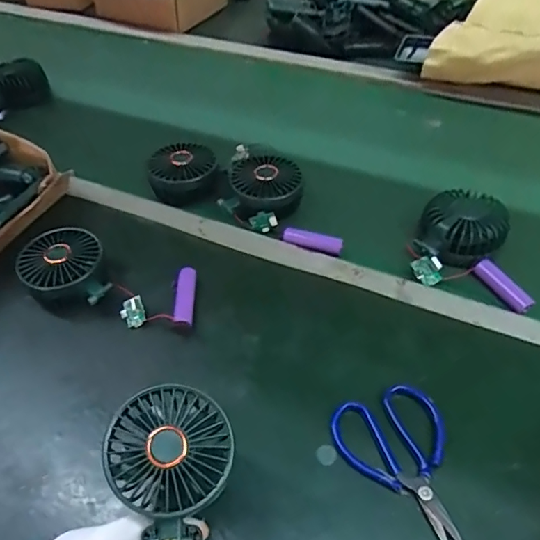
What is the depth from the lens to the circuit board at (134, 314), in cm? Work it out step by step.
Edges: (127, 298), (138, 327)
Physical span across the line of sight ≈ 3.1 cm
Span in the image = √((138 - 127)² + (327 - 298)²) = 31 px
Focal length ≈ 500 px
Depth = focal length × physical span / span in the image = 500 × 3.1 / 31 = 50.0 cm
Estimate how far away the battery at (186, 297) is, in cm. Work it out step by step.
Edges: (187, 266), (182, 327)
Physical span across the line of sight ≈ 6.1 cm
Span in the image = √((187 - 182)² + (327 - 266)²) = 61 px
Depth = focal length × physical span / span in the image = 500 × 6.1 / 61 = 50.0 cm
